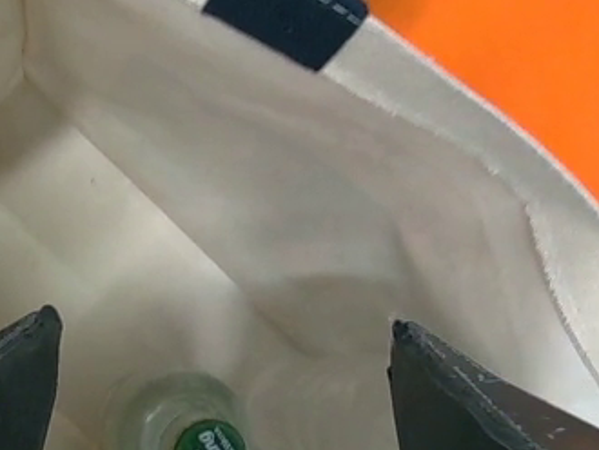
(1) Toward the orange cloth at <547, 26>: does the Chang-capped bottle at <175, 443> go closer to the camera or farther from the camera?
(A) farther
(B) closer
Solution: (A) farther
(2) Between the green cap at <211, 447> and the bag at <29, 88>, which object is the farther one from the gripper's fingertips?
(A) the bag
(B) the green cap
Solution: (A) the bag
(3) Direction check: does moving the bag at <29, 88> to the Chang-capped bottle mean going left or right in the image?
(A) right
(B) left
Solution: (A) right
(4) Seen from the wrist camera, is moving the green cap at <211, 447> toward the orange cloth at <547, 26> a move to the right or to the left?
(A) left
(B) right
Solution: (B) right
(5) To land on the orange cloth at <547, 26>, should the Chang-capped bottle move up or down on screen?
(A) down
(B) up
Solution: (B) up
